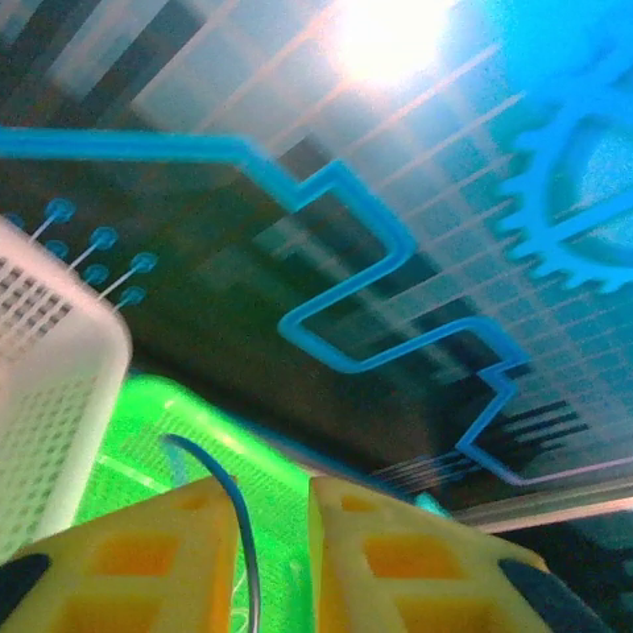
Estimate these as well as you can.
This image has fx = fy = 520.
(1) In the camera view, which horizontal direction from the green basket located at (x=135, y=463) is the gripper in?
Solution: right
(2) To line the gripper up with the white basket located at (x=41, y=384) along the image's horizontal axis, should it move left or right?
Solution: left
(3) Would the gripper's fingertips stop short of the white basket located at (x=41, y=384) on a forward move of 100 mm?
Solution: Yep.
